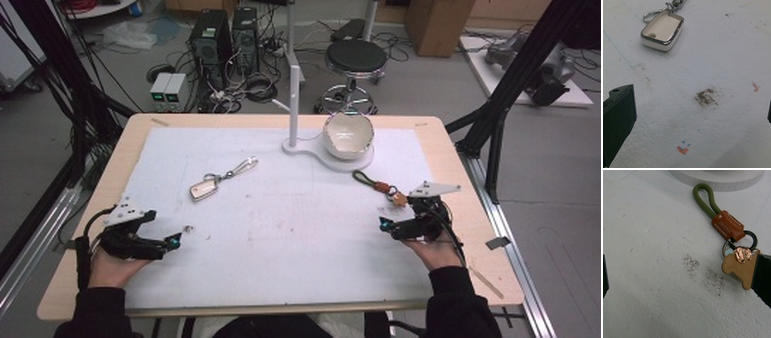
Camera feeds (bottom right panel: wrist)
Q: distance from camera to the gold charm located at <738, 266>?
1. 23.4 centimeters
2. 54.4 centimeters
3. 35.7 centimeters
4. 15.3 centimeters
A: 4
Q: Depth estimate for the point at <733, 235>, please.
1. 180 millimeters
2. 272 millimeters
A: 1
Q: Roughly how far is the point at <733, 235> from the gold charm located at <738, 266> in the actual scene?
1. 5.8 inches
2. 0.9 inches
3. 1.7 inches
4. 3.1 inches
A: 3
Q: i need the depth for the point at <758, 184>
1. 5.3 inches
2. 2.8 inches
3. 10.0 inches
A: 3
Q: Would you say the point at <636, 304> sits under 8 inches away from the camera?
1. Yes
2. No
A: 1
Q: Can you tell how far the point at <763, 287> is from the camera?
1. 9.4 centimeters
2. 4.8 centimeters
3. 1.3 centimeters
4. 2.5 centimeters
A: 1
